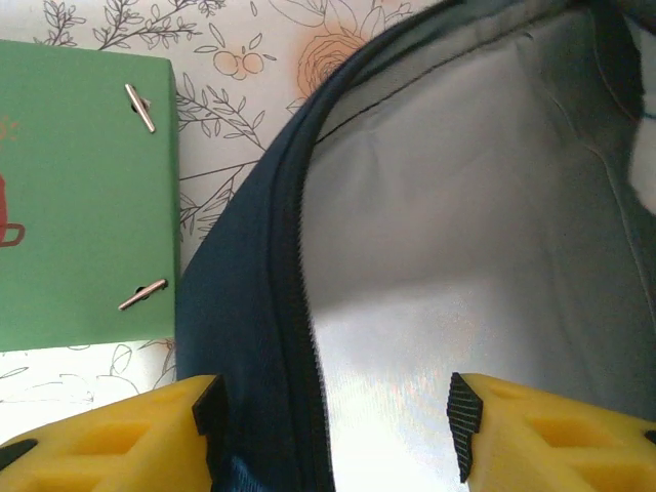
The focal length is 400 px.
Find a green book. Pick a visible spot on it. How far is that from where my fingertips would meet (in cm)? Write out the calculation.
Where the fingertips would meet: pixel (339, 392), depth ≈ 9.4 cm
Green book: pixel (83, 196), depth ≈ 12.0 cm
Forward = object depth - fingertip depth = 12.0 - 9.4 = 2.6 cm
Right of the fingertips ≈ -7.7 cm
Down from the fingertips ≈ -5.0 cm
Distance = sqrt(forward^2 + right^2 + down^2) = sqrt(2.6^2 + (-7.7)^2 + (-5.0)^2) = 9.5 cm
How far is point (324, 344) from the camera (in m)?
0.170
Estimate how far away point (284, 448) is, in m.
0.072
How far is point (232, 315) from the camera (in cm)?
9.4
